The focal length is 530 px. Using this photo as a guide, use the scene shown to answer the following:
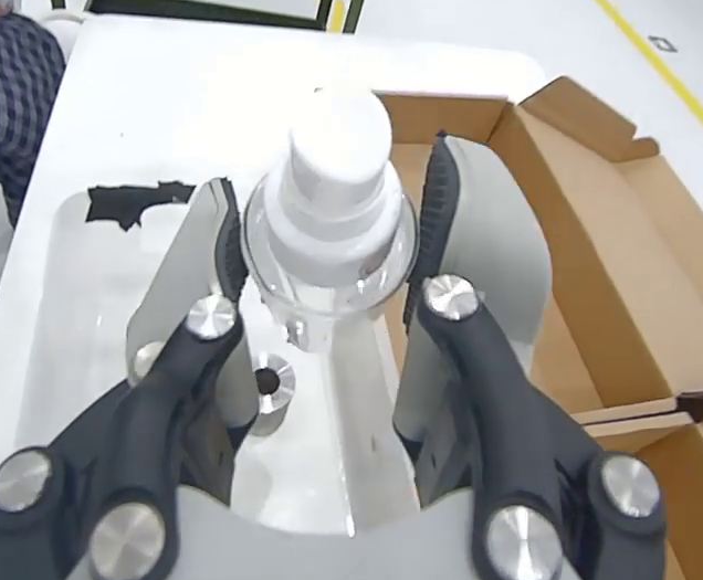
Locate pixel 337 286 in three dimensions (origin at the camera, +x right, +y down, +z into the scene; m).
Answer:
(-0.004, -0.001, 0.107)

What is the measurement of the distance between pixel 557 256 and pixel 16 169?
530mm

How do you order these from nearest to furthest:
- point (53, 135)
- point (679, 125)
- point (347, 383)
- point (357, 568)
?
1. point (357, 568)
2. point (347, 383)
3. point (53, 135)
4. point (679, 125)

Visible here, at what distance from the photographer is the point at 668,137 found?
1.768 m

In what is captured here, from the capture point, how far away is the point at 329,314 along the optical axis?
0.364ft

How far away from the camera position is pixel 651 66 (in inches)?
79.40

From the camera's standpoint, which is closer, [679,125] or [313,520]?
[313,520]

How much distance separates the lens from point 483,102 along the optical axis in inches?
20.15

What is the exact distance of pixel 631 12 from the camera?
2.251m

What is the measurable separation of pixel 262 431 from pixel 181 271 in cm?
28.1

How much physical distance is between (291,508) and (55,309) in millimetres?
190

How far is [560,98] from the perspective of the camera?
0.523 metres

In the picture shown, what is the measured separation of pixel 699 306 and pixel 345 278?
0.535 metres

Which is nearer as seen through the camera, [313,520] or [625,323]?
[313,520]

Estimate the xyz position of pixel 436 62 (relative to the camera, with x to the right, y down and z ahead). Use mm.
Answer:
(105, -289, 639)

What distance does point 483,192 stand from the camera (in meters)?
0.106

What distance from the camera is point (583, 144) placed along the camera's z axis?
1.914ft

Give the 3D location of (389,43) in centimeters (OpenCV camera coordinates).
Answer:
(4.5, -31.4, 63.8)

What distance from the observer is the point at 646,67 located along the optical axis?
1.994 metres

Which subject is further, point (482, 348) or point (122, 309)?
point (122, 309)

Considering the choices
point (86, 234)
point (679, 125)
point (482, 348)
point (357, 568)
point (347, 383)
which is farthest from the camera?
point (679, 125)

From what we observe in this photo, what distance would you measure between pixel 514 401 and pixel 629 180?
63.4cm

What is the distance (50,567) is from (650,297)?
1.545ft
